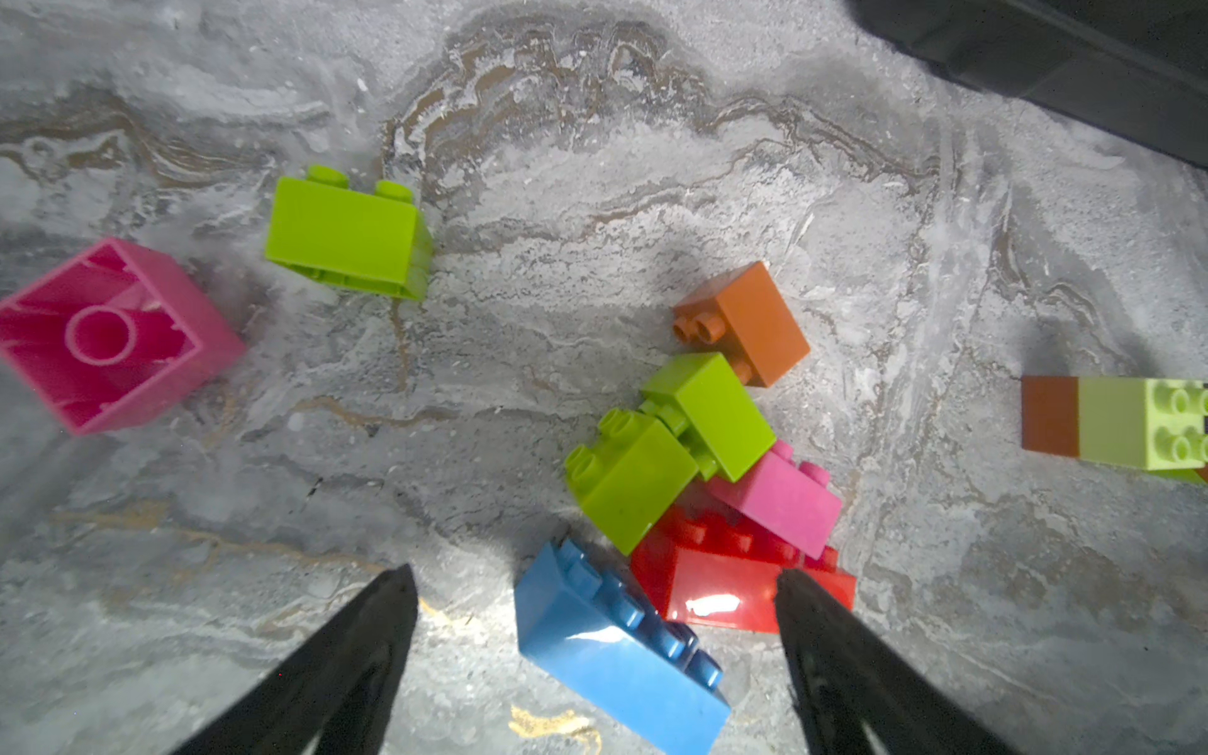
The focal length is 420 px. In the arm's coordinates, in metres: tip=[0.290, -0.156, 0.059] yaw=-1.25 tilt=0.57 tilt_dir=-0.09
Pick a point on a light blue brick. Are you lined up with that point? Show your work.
Light blue brick: pixel (614, 648)
Going straight down, the gripper lands at: (558, 522)
Offset right in the image ≈ 0.010 m
Offset up in the image ≈ -0.023 m
Image right, in the arm's axes = (cos(yaw), sin(yaw)) = (cos(-1.25), sin(-1.25)) = (0.315, -0.949)
Image up, in the arm's axes = (-sin(yaw), cos(yaw)) = (0.949, 0.315)
Move = offset right × image right + offset up × image up = 0.010 × (0.315, -0.949) + (-0.023) × (0.949, 0.315) = (-0.019, -0.017) m
New position = tip + move = (0.290, -0.156) + (-0.019, -0.017) = (0.271, -0.173) m
Distance to move = √((-0.019)² + (-0.017)²) = 0.025 m
Lined up (within 0.02 m)? 0.025 ≥ 0.02, so no
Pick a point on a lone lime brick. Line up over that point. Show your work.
Lone lime brick: pixel (346, 236)
Going straight down, the gripper lands at: (558, 522)
Offset right in the image ≈ -0.058 m
Offset up in the image ≈ 0.078 m
Image right, in the arm's axes = (cos(yaw), sin(yaw)) = (cos(-1.25), sin(-1.25)) = (0.315, -0.949)
Image up, in the arm's axes = (-sin(yaw), cos(yaw)) = (0.949, 0.315)
Move = offset right × image right + offset up × image up = -0.058 × (0.315, -0.949) + 0.078 × (0.949, 0.315) = (0.056, 0.080) m
New position = tip + move = (0.290, -0.156) + (0.056, 0.080) = (0.346, -0.076) m
Distance to move = √(0.056² + 0.080²) = 0.098 m
Lined up before moving (within 0.02 m)? 0.098 ≥ 0.02, so no
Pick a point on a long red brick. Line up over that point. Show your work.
Long red brick: pixel (713, 591)
Going straight down, the gripper lands at: (558, 522)
Offset right in the image ≈ 0.040 m
Offset up in the image ≈ -0.012 m
Image right, in the arm's axes = (cos(yaw), sin(yaw)) = (cos(-1.25), sin(-1.25)) = (0.315, -0.949)
Image up, in the arm's axes = (-sin(yaw), cos(yaw)) = (0.949, 0.315)
Move = offset right × image right + offset up × image up = 0.040 × (0.315, -0.949) + (-0.012) × (0.949, 0.315) = (0.001, -0.042) m
New position = tip + move = (0.290, -0.156) + (0.001, -0.042) = (0.291, -0.198) m
Distance to move = √(0.001² + (-0.042)²) = 0.042 m
Lined up before moving (within 0.02 m)? 0.042 ≥ 0.02, so no
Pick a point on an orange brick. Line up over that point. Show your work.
Orange brick: pixel (752, 320)
Going straight down, the gripper lands at: (558, 522)
Offset right in the image ≈ 0.053 m
Offset up in the image ≈ 0.062 m
Image right, in the arm's axes = (cos(yaw), sin(yaw)) = (cos(-1.25), sin(-1.25)) = (0.315, -0.949)
Image up, in the arm's axes = (-sin(yaw), cos(yaw)) = (0.949, 0.315)
Move = offset right × image right + offset up × image up = 0.053 × (0.315, -0.949) + 0.062 × (0.949, 0.315) = (0.076, -0.031) m
New position = tip + move = (0.290, -0.156) + (0.076, -0.031) = (0.366, -0.187) m
Distance to move = √(0.076² + (-0.031)²) = 0.082 m
Lined up before moving (within 0.02 m)? 0.082 ≥ 0.02, so no
